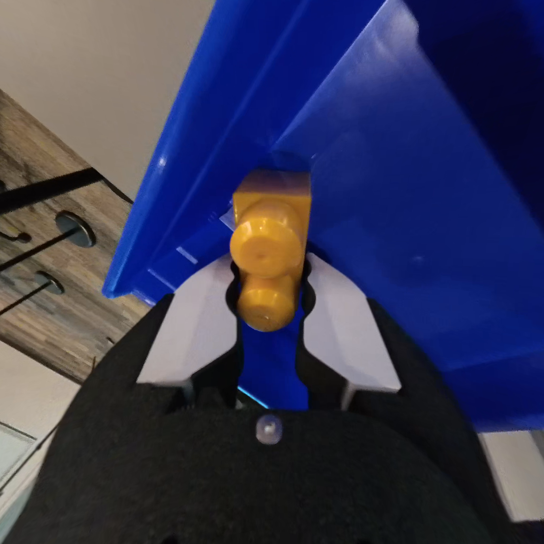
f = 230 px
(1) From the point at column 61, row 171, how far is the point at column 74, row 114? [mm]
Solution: 1427 millimeters
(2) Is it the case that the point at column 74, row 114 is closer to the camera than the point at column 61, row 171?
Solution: Yes
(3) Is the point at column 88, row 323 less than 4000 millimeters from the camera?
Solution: Yes
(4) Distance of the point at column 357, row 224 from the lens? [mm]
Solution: 165 millimeters
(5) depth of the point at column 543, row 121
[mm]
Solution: 110 millimeters
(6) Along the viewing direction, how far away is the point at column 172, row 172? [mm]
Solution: 76 millimeters
